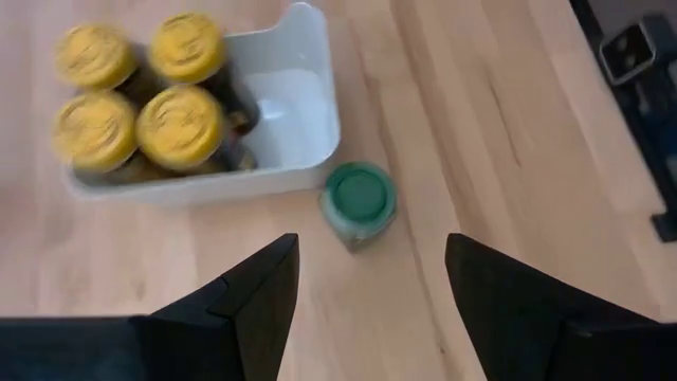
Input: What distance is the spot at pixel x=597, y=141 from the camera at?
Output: Somewhere near 12.6 inches.
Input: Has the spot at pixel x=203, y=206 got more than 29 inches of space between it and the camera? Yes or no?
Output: No.
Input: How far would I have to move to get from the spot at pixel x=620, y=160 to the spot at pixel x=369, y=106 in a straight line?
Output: Somewhere around 9.4 inches.
